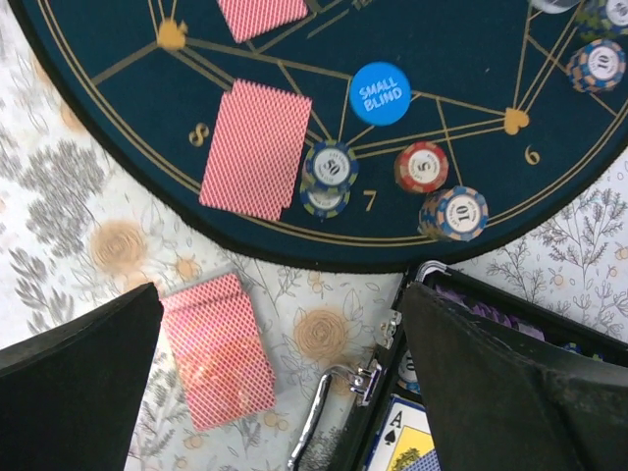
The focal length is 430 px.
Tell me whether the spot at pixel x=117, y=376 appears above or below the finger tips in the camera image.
In the camera image, the spot at pixel x=117, y=376 is below the finger tips.
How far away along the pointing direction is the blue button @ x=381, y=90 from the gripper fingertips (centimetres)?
Roughly 22.7 cm ahead of the tips.
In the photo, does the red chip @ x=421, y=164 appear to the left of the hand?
no
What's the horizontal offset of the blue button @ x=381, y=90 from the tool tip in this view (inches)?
About 3.1 in right.
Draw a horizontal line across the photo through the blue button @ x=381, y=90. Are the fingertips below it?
Yes.
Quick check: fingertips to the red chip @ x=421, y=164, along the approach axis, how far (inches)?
Estimated 7.0 in.
